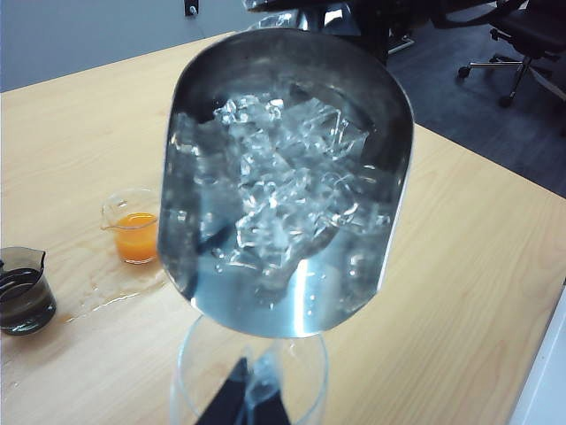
Q1. What's the distance from my viewpoint to the spot at x=360, y=135?
A1. 217 mm.

Q2. Estimate how far the spot at x=237, y=112 lies from the spot at x=454, y=67 in the physical scene.
A2. 3225 mm.

Q3. Find the depth of the spot at x=157, y=295.
A3. 416 mm.

